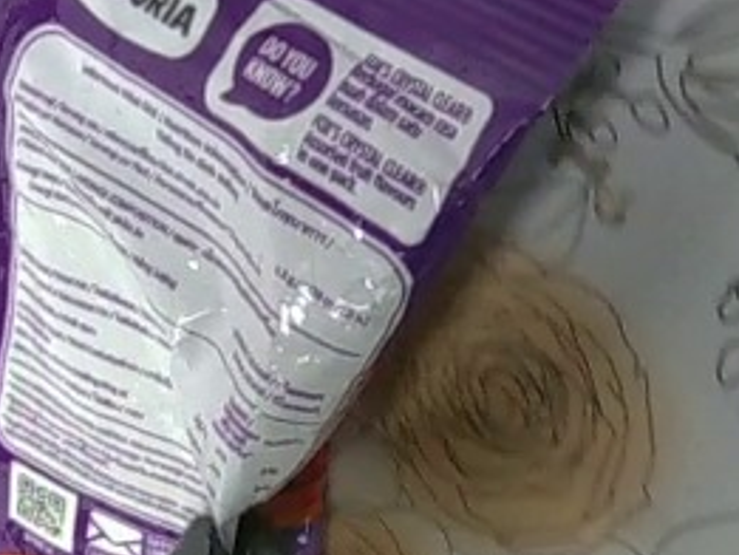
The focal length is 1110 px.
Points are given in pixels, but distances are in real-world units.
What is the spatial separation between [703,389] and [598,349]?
0.038 feet

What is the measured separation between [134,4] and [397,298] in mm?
46

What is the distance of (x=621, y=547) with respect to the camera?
122 millimetres

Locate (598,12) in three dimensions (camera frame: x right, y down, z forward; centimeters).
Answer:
(2.0, -2.4, 10.7)

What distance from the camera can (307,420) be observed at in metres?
0.128

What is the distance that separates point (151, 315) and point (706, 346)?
2.55 inches

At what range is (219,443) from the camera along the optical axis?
0.133 meters

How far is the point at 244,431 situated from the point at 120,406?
23 millimetres

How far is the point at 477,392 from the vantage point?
13.0 cm

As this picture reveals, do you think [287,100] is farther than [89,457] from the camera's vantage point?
No

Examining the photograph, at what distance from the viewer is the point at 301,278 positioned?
123mm

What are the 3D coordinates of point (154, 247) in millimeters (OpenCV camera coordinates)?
(-26, -4, 134)

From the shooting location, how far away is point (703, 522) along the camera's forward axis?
11.5 cm

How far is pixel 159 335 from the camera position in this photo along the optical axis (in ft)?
0.449

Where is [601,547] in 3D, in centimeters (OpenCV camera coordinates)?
(2.6, 3.0, 12.4)

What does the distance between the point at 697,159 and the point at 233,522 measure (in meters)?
0.067

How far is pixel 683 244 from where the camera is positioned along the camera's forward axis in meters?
0.110

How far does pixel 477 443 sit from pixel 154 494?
0.044 meters

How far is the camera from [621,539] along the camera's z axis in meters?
0.122

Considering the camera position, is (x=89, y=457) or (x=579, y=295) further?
(x=89, y=457)
